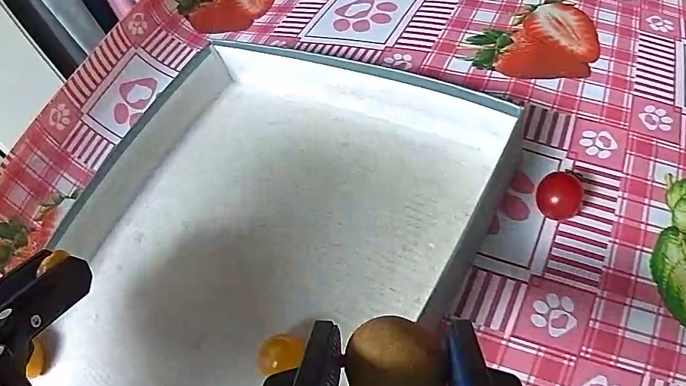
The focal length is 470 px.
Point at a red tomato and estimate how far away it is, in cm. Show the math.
Position in the image: (558, 196)
Opposite edges: (559, 171), (559, 220)
Apparent span = 220 - 171 = 49 px
Real span ≈ 2.1 cm
Depth = focal length × real span / apparent span = 470 × 2.1 / 49 = 20.1 cm
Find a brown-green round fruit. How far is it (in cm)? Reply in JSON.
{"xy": [394, 359], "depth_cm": 10.5}
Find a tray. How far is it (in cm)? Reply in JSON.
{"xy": [285, 189], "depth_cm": 23.4}
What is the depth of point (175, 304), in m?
0.212
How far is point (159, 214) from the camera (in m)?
0.247
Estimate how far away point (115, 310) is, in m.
0.218
